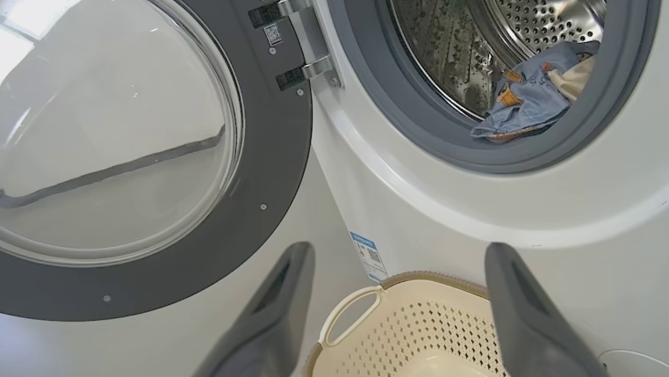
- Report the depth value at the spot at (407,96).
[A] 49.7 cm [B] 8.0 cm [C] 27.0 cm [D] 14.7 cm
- A
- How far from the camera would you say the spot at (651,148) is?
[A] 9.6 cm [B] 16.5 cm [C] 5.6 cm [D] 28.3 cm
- D
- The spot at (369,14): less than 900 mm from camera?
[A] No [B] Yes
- B
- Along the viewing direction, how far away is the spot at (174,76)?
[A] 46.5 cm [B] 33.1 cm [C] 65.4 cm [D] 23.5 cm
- A
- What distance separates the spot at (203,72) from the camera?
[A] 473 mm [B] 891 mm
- A
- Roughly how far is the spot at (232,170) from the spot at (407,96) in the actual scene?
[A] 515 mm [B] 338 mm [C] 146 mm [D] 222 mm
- D
